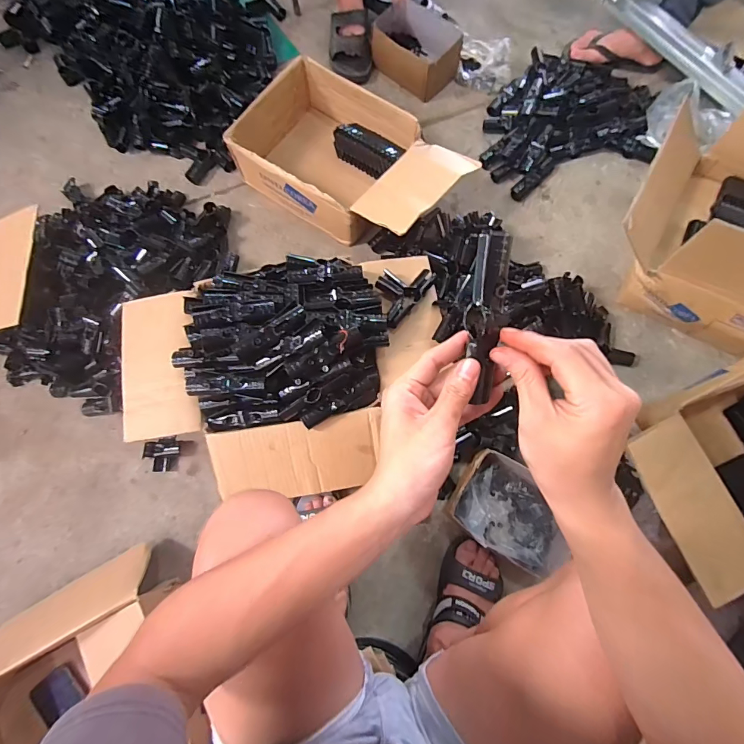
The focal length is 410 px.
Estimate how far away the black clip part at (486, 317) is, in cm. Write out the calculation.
Edge pixels: (499, 230), (470, 404)
Real span ≈ 13.7 cm
Span in the image = √((499 - 470)² + (404 - 230)²) = 176 px
Distance from the camera = focal length · real span / span in the image = 410 · 13.7 / 176 = 31.9 cm
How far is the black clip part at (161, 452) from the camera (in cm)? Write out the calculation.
Edge pixels: (142, 454), (180, 454)
Real span ≈ 7.7 cm
Span in the image = 180 - 142 = 38 px
Distance from the camera = focal length · real span / span in the image = 410 · 7.7 / 38 = 83.1 cm
